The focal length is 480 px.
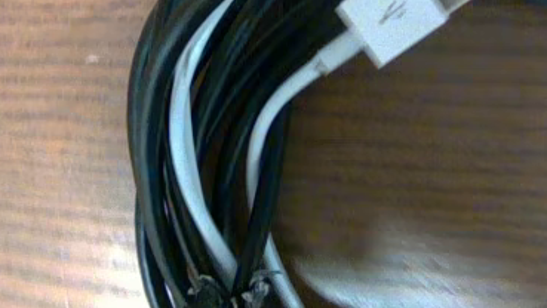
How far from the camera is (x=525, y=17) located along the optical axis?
0.097m

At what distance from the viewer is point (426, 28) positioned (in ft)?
0.270

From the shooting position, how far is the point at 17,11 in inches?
4.37

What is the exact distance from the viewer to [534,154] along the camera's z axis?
0.101 m

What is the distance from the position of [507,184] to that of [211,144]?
0.062 metres

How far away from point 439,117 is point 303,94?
0.093ft

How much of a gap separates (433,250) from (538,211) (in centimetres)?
2.2

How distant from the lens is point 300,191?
4.26 inches

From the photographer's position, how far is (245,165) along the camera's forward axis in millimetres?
105

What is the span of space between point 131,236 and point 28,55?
0.051 metres

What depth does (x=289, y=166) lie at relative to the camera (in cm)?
10.7

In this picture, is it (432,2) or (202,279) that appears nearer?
(432,2)

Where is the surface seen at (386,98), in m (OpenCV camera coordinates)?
(0.023, -0.012, 0.103)

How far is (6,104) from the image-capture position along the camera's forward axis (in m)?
0.115

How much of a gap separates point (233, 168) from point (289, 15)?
0.033 m

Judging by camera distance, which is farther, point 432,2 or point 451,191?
point 451,191

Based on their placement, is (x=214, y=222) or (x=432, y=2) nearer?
(x=432, y=2)

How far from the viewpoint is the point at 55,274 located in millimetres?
120

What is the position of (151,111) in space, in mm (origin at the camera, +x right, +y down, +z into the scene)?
(-25, -8, 95)

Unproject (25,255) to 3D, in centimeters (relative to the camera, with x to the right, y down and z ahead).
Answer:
(-6.5, 2.7, 12.0)

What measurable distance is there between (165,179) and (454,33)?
0.066m
